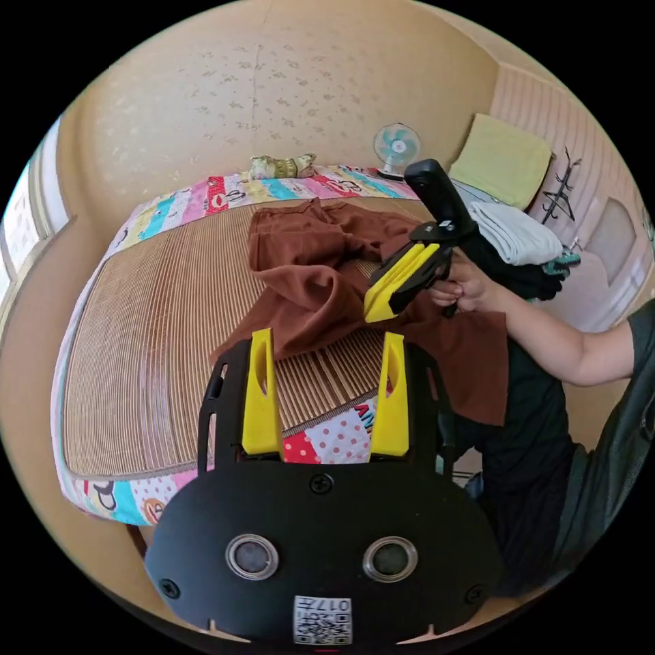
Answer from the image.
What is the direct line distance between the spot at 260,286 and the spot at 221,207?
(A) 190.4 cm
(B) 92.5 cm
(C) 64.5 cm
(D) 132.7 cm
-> C
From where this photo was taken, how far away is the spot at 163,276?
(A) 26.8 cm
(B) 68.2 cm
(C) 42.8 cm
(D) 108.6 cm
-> C
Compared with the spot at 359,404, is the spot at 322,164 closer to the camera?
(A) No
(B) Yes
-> A
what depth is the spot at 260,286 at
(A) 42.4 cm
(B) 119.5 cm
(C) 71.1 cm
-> A
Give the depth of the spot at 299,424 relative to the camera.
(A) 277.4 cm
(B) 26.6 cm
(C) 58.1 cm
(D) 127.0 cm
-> B
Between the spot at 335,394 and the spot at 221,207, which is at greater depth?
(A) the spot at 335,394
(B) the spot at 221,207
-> B
